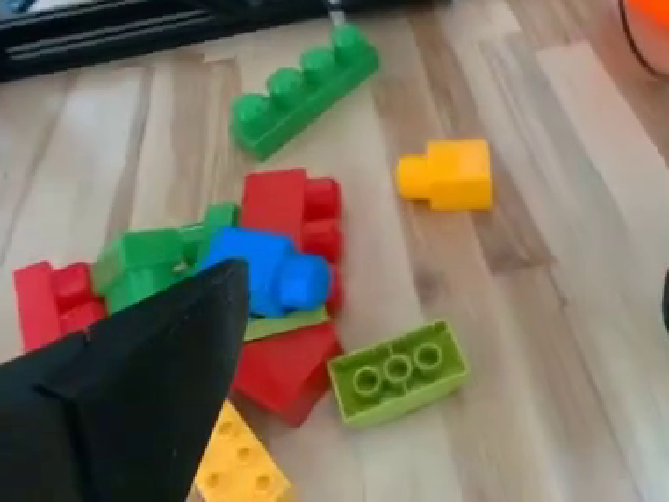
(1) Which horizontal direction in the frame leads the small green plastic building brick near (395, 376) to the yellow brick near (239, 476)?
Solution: left
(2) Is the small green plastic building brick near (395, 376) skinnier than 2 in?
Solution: yes
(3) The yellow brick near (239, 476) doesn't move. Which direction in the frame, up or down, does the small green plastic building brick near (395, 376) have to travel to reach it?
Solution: down
